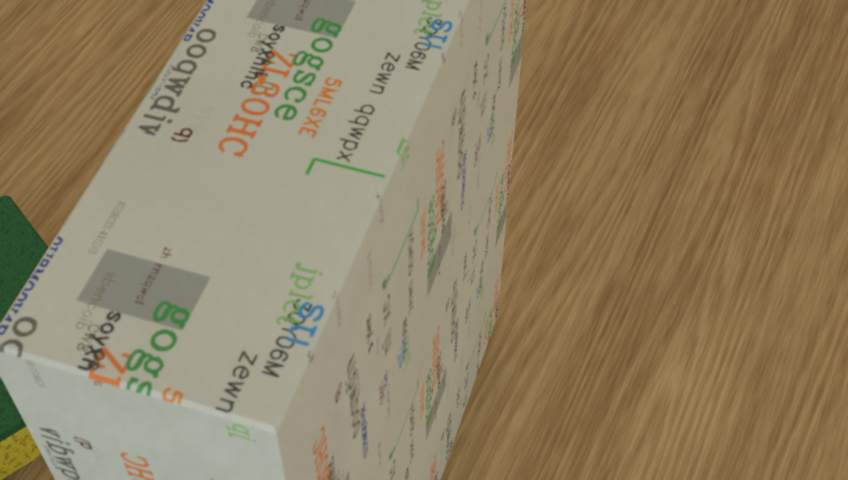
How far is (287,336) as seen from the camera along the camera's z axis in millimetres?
198

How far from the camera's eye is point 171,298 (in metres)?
0.20

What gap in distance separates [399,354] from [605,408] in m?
0.17

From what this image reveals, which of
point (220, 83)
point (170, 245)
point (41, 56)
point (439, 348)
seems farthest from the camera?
point (41, 56)

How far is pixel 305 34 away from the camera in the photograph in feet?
0.79

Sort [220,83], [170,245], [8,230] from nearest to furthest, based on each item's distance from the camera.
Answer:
[170,245], [220,83], [8,230]

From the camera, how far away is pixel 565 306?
1.459ft

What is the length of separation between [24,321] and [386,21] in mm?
92

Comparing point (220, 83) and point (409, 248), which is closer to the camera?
point (220, 83)

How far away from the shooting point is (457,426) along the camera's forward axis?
0.41m

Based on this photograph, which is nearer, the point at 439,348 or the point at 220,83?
the point at 220,83

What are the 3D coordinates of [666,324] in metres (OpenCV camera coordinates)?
(0.088, 0.031, 0.440)

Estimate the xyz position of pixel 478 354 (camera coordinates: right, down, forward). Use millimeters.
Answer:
(19, 39, 416)

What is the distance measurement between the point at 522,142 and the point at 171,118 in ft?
0.92

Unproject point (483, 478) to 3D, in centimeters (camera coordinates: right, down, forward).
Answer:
(2.0, 7.9, 40.3)

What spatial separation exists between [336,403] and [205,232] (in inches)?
1.58

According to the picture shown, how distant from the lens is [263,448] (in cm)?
19.4

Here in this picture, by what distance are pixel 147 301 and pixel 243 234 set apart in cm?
2.0

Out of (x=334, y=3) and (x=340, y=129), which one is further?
(x=334, y=3)

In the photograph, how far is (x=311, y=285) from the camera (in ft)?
0.67

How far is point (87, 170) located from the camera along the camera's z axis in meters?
0.48

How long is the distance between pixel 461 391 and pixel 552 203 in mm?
107

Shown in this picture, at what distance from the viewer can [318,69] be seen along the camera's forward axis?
0.23 metres
